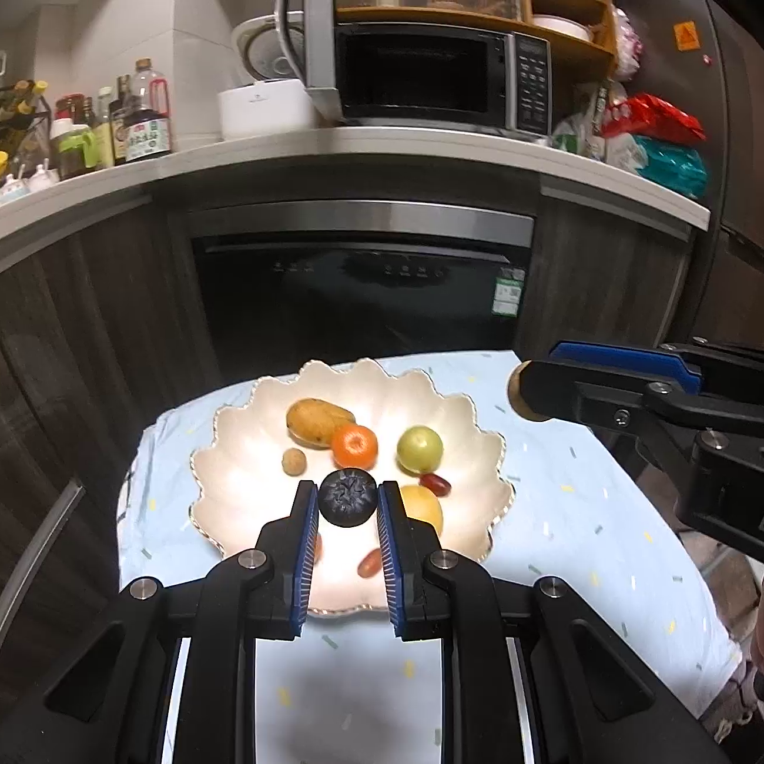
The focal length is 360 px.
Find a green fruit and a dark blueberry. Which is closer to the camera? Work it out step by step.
Green fruit: at (418, 446), depth ≈ 34.1 cm
Dark blueberry: at (349, 492), depth ≈ 11.7 cm
Depths: 11.7 < 34.1
Closer: dark blueberry
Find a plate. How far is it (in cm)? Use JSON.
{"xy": [245, 486], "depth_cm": 33.2}
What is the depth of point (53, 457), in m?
0.373
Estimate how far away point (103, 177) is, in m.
0.350
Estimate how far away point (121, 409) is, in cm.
51.6
